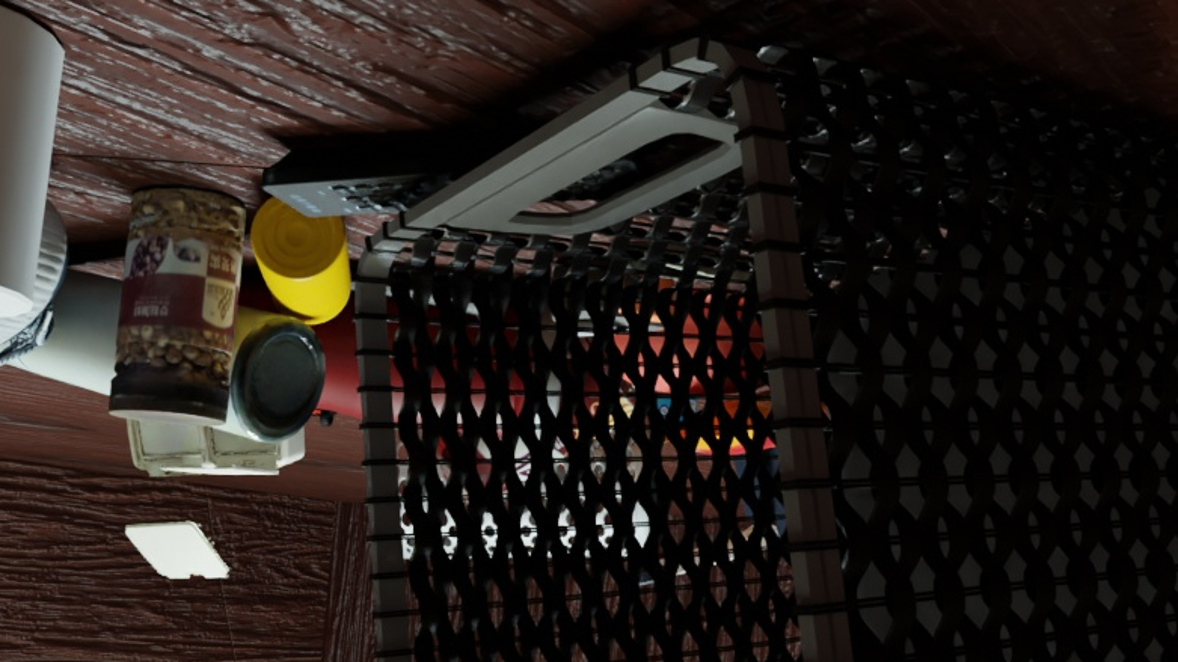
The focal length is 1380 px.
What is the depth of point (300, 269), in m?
0.67
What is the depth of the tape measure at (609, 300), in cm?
72.5
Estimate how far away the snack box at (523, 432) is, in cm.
87.7
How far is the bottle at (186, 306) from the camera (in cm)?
65.6
